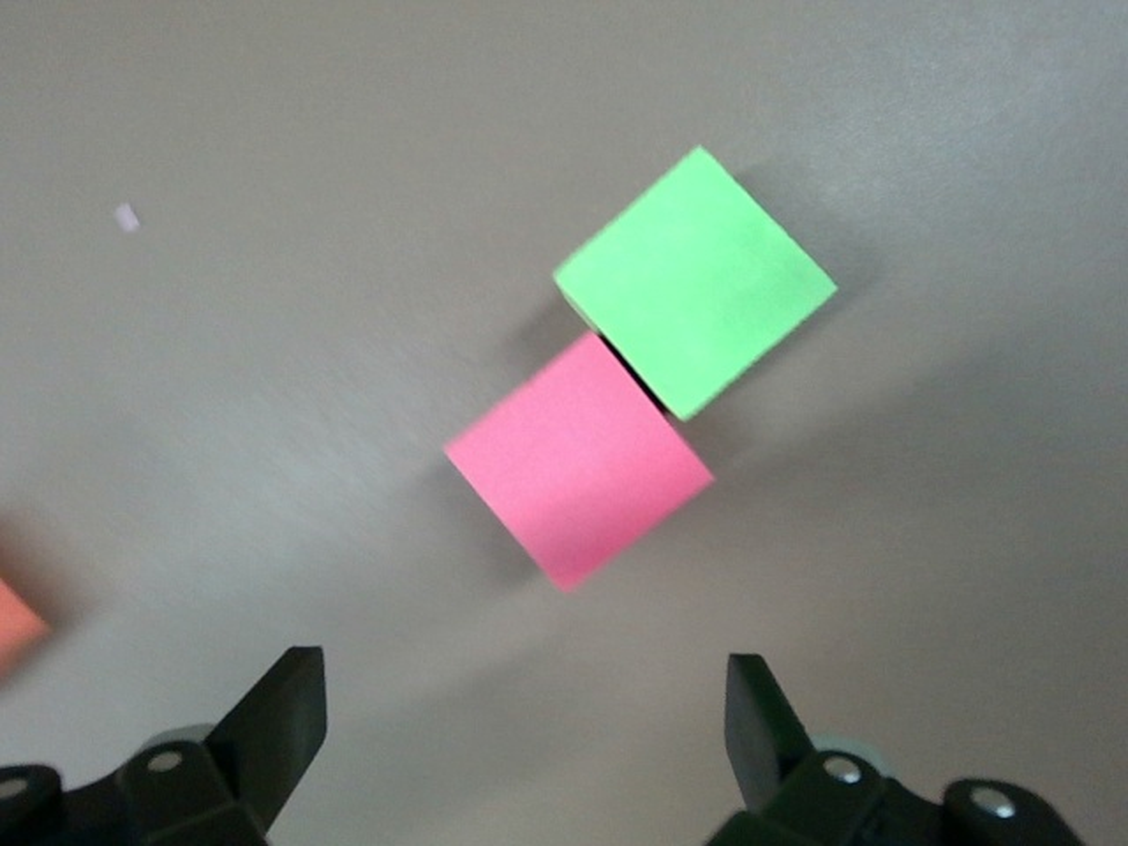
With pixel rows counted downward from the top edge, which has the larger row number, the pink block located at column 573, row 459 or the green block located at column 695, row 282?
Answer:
the pink block
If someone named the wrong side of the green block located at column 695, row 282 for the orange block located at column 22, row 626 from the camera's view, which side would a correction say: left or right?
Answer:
left
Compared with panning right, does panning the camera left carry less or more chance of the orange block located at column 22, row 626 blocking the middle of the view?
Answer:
more
